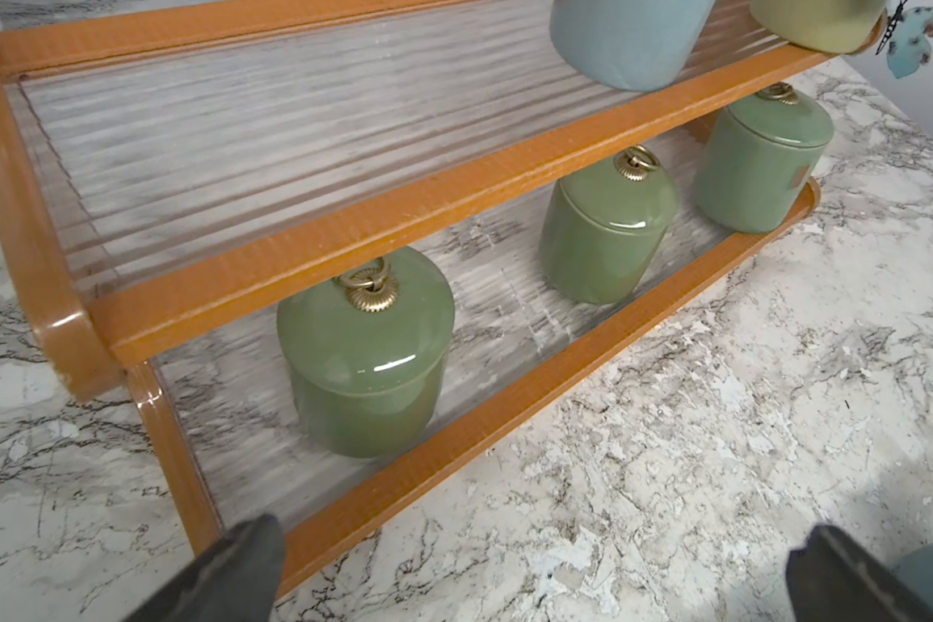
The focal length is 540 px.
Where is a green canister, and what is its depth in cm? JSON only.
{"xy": [364, 333], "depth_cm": 21.9}
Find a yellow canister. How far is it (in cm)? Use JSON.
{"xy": [817, 2], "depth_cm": 32.8}
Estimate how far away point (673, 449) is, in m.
0.328
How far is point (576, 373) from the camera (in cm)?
31.8
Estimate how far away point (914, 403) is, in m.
0.392
